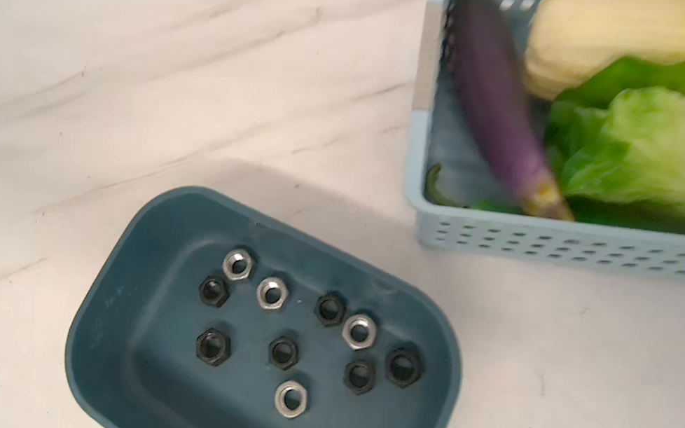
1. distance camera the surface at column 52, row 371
35.4 cm
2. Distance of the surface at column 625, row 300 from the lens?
34.5 cm
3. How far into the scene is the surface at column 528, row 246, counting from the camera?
32.5 cm
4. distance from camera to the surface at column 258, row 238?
35.1 cm
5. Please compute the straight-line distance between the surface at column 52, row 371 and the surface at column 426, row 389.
30.0 cm
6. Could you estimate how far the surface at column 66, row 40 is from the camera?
49.0 cm
